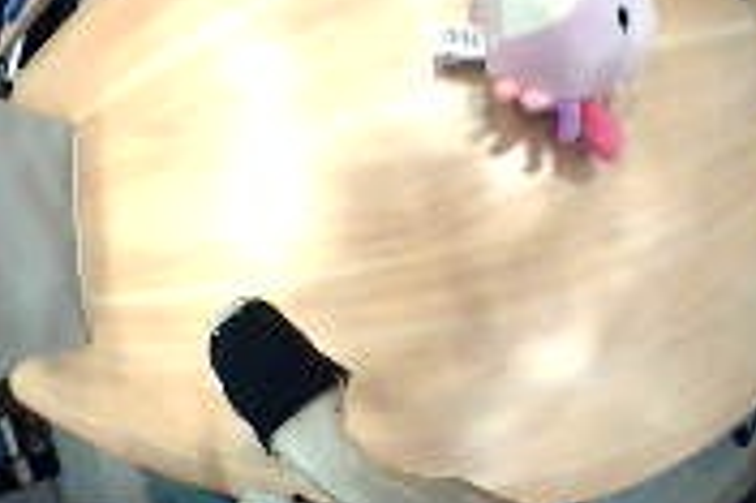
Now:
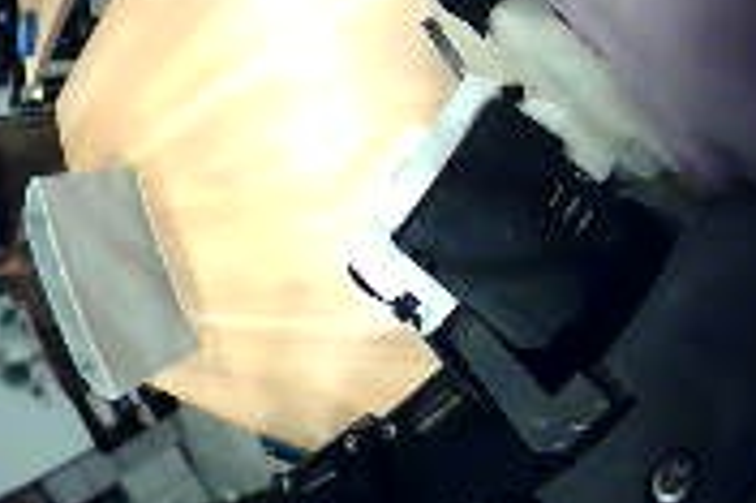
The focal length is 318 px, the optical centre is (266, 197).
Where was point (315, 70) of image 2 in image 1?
[288, 20]
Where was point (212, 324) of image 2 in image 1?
[112, 311]
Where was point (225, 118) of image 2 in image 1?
[189, 67]
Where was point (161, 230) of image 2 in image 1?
[81, 199]
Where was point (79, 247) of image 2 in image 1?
out of view
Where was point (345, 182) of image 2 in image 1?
[301, 113]
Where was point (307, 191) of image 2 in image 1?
[258, 127]
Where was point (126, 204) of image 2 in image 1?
[55, 158]
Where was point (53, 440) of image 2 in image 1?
out of view
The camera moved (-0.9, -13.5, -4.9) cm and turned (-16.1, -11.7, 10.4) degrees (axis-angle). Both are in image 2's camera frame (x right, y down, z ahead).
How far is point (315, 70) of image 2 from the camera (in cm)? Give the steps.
Match in image 1: (288, 20)
Lens distortion: too large to triangulate
Estimated depth ≈ 26.5 cm
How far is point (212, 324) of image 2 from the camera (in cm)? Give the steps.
Match in image 1: (112, 311)
Lens distortion: too large to triangulate
Estimated depth ≈ 45.2 cm
